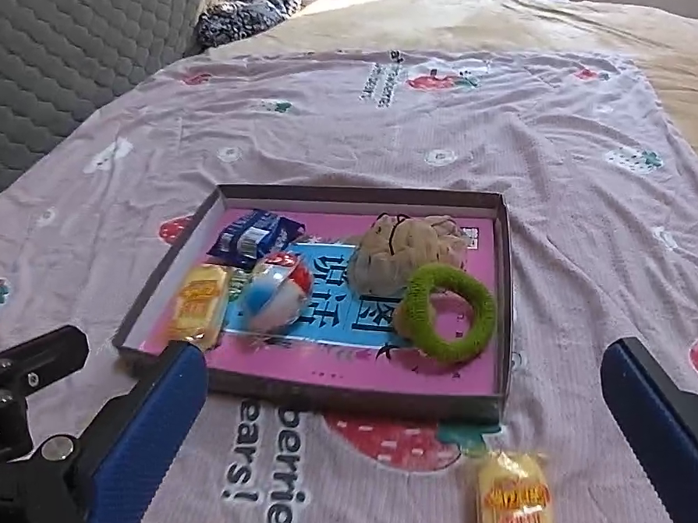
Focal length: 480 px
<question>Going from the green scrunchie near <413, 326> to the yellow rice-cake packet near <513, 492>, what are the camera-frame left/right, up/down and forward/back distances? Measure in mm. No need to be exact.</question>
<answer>53mm right, 71mm down, 103mm back</answer>
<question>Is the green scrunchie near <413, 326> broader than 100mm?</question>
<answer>no</answer>
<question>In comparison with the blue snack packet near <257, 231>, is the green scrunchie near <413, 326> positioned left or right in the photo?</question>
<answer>right</answer>
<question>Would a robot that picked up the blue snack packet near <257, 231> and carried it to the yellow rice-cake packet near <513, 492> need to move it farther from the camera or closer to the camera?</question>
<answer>closer</answer>
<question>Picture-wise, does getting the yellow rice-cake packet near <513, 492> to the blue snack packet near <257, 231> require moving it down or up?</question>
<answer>up</answer>
